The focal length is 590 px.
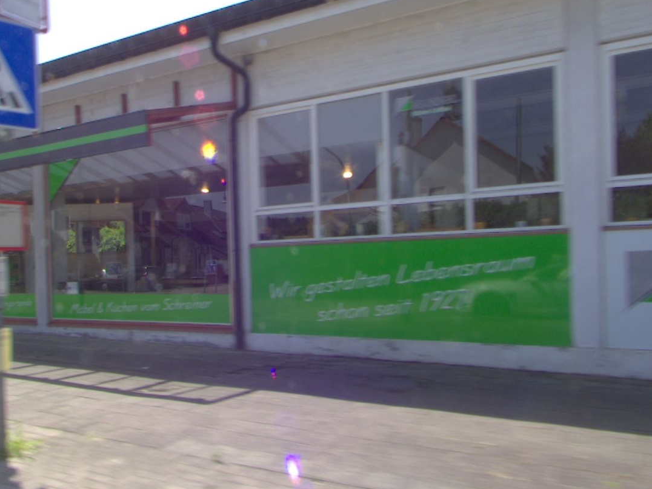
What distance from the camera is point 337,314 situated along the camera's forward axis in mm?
8167

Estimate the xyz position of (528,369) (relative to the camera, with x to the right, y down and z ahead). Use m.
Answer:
(2.28, 1.39, 7.15)

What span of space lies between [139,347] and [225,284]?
182cm

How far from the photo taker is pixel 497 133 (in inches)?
494

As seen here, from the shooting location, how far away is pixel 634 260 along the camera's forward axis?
22.3ft

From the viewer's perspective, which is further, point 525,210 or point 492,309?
point 525,210

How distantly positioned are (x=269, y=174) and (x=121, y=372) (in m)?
4.71

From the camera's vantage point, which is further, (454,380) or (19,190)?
(19,190)

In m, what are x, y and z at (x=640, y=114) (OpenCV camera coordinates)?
(5.49, -2.21, 11.55)

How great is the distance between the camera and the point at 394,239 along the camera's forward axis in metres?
7.97

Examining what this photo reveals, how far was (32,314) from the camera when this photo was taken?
35.6 feet

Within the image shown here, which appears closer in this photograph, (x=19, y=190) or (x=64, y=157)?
(x=64, y=157)

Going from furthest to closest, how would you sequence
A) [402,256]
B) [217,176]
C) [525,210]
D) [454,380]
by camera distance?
[525,210]
[217,176]
[402,256]
[454,380]

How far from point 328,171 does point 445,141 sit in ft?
6.97

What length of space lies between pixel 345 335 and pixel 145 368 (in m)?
2.69

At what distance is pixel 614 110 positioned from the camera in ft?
23.1

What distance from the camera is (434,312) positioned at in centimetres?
763

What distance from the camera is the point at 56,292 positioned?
1069cm

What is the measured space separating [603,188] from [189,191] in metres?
7.89

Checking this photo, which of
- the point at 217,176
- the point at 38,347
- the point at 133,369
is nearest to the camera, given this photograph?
the point at 133,369

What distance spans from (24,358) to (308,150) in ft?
16.1

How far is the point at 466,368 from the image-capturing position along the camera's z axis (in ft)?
24.3

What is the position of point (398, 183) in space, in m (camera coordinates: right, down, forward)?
(0.92, -0.76, 8.09)
